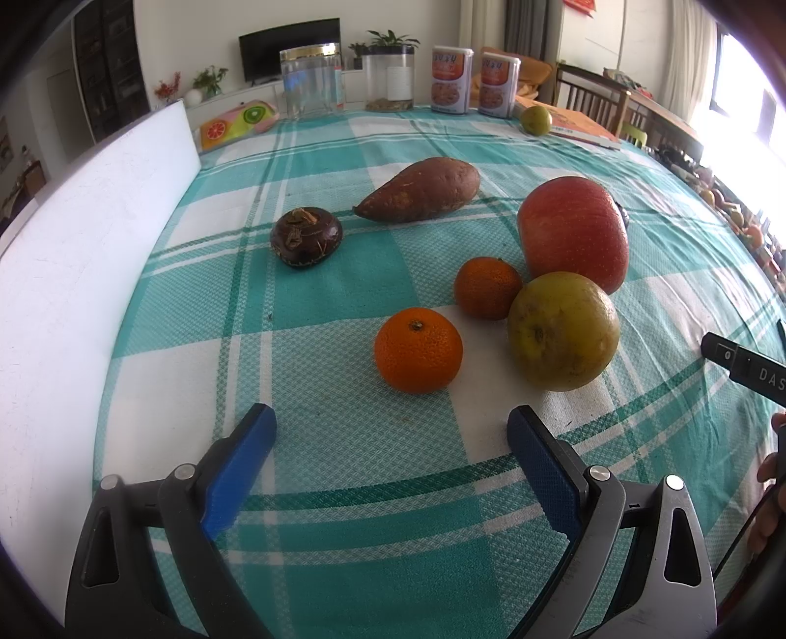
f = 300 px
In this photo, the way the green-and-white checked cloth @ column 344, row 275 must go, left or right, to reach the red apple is right.
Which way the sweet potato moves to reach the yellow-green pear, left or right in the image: right.
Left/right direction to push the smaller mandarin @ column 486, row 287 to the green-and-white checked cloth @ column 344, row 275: left.
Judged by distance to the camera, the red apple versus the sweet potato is closer.
